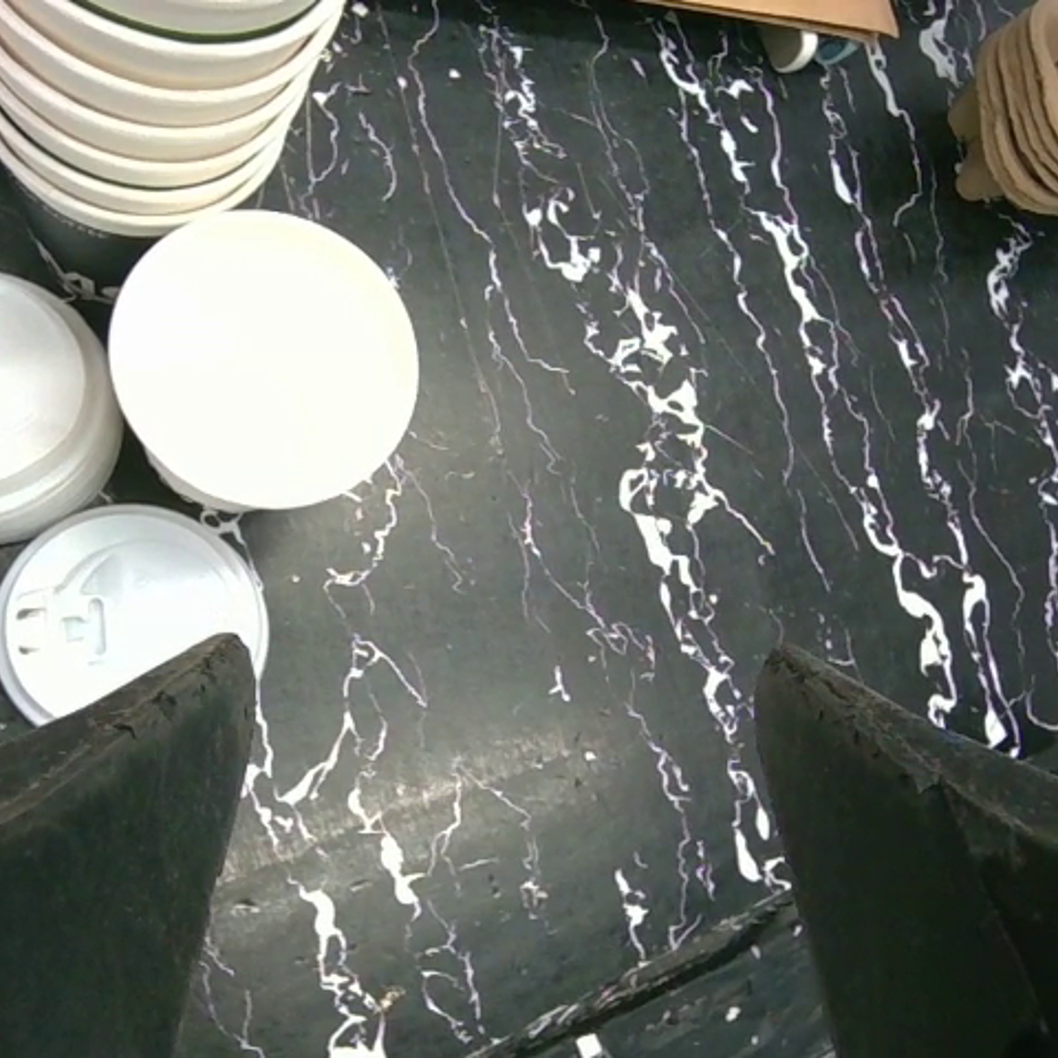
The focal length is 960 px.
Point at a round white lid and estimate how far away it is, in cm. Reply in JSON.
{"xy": [263, 340], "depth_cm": 27.5}
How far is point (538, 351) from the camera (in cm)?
43.8
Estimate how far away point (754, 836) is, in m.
0.455
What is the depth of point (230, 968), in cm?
35.6
